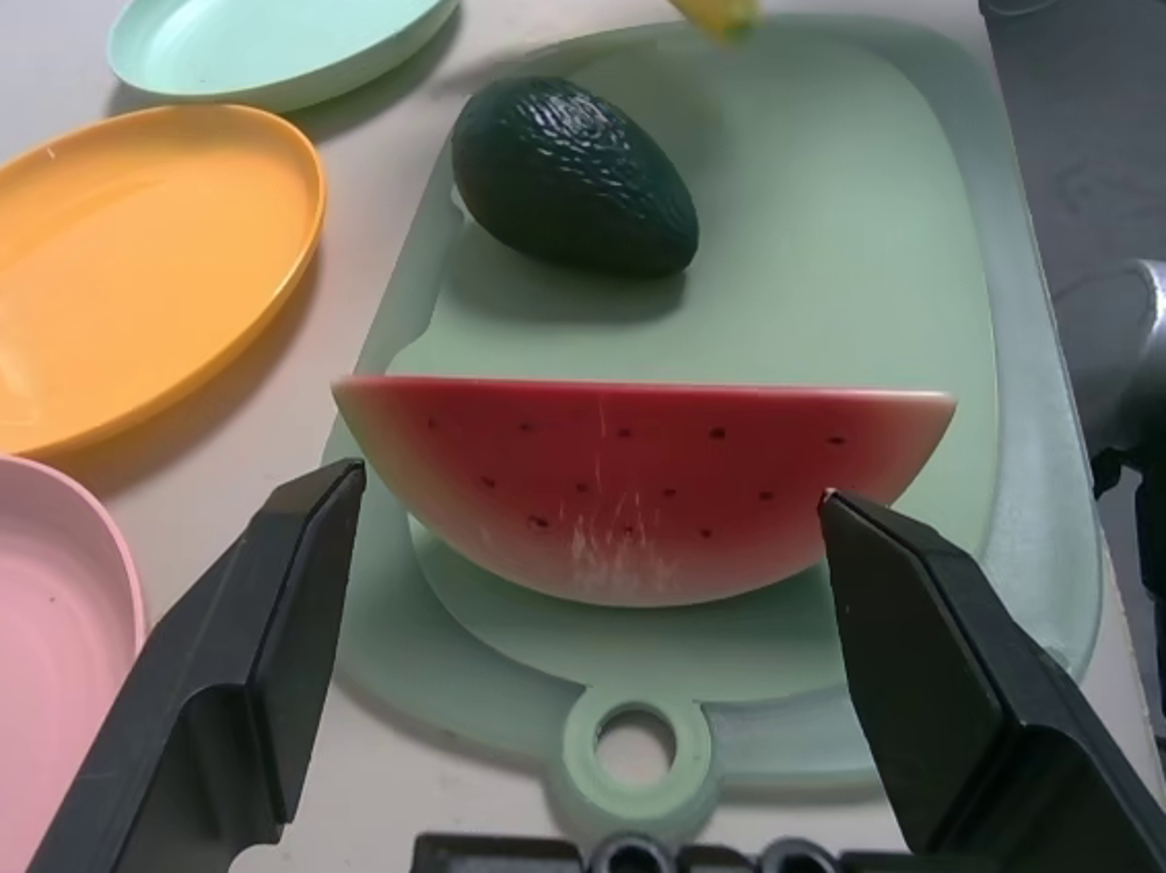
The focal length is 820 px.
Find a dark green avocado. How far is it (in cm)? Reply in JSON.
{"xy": [559, 173], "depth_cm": 26.3}
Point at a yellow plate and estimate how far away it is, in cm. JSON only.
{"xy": [106, 270], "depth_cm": 34.9}
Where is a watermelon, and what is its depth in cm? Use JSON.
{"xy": [600, 493], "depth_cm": 18.2}
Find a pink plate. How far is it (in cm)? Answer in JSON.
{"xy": [5, 622], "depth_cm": 24.9}
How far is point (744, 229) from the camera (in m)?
0.289
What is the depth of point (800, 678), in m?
0.191
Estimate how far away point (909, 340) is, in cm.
24.5
